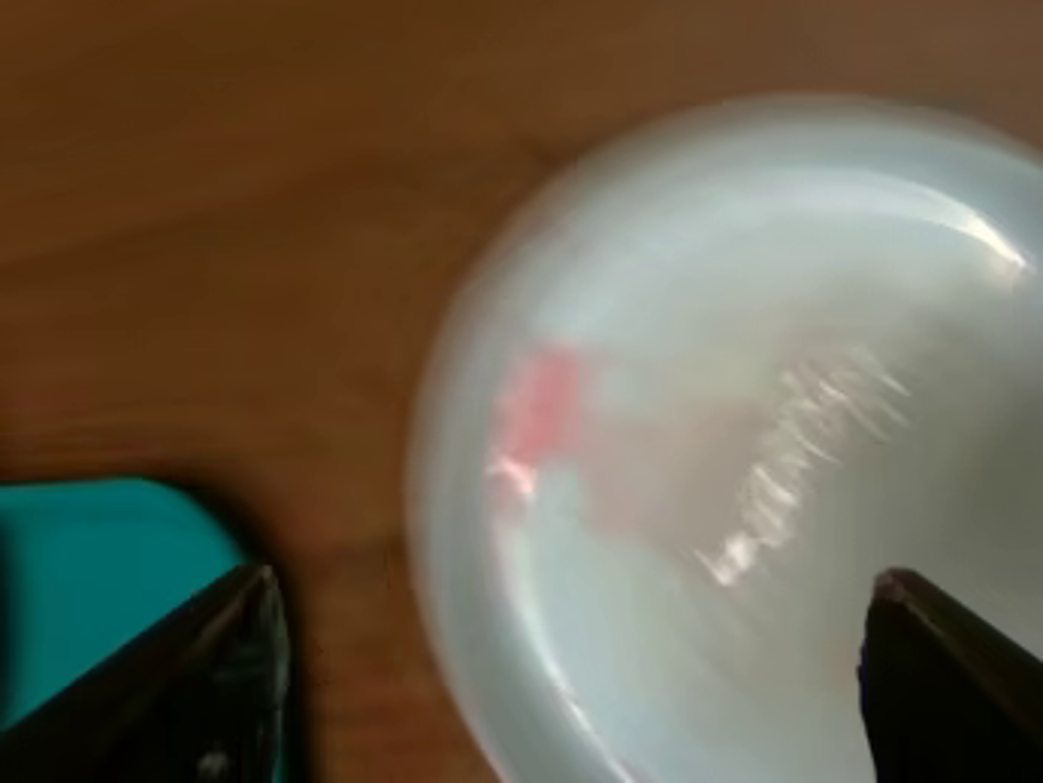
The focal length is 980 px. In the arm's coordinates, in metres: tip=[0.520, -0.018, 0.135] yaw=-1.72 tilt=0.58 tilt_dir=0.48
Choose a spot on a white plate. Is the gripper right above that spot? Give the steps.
White plate: at (829, 358)
Going straight down, the gripper lands at: (794, 427)
Gap right in the picture ~ 0.008 m
Gap up in the picture ~ 0.015 m
Picture right, in the arm's axes = (cos(yaw), sin(yaw)) = (cos(-1.72), sin(-1.72)) = (-0.149, -0.989)
Picture up, in the arm's axes = (-sin(yaw), cos(yaw)) = (0.989, -0.149)
Move = gap right * picture right + gap up * picture up = 0.008 * (-0.149, -0.989) + 0.015 * (0.989, -0.149) = (0.014, -0.010) m
Target = tip + move = (0.520, -0.018) + (0.014, -0.010) = (0.534, -0.028) m
Distance to move = sqrt(0.014**2 + (-0.010)**2) = 0.017 m
Lined up (within 0.02 m)? 0.017 < 0.02, so yes
